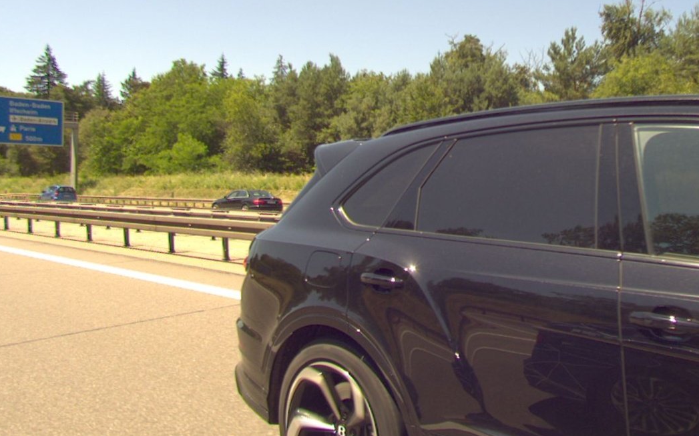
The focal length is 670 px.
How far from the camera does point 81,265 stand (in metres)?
11.9

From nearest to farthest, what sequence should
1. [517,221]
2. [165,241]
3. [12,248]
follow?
1. [517,221]
2. [12,248]
3. [165,241]

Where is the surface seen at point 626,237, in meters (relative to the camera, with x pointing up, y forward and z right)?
(-0.09, 2.92, 1.26)

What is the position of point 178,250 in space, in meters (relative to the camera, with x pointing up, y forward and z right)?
(-0.61, 14.20, -3.40)

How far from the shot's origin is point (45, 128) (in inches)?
2799

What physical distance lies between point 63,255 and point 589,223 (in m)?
12.3

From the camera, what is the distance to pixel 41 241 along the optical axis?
651 inches

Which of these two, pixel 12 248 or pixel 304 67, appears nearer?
pixel 12 248

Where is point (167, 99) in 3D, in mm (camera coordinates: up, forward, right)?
(13704, 81252, -21038)

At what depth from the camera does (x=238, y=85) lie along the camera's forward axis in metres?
78.3

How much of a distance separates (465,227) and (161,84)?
8189 centimetres

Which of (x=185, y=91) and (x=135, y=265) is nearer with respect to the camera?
(x=135, y=265)

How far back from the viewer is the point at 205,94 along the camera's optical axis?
77092mm

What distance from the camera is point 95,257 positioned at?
1298cm

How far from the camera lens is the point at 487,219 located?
3259 millimetres

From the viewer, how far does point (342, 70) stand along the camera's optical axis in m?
68.9

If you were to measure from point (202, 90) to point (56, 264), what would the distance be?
6796cm

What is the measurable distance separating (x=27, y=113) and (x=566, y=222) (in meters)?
74.9

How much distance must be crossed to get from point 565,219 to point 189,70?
81998 millimetres

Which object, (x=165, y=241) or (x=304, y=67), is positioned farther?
(x=304, y=67)

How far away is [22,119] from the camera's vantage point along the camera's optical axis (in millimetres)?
69664

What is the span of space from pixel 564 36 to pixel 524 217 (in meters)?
51.8

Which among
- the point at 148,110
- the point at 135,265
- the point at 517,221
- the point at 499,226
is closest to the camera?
the point at 517,221
